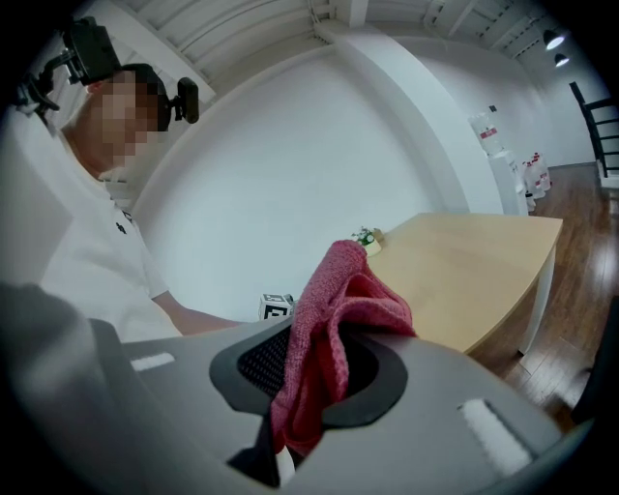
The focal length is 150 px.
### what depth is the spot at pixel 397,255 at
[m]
The depth is 0.662 m.

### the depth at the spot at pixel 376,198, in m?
Depth: 1.022 m.

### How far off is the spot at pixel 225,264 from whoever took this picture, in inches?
The camera is 49.9 in from the spot at pixel 225,264.

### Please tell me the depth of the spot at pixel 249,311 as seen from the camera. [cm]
Maybe 134.6 cm.

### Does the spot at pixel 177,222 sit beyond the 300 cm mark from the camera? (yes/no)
No.

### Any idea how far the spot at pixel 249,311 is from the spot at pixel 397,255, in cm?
Close to 140.7 cm.

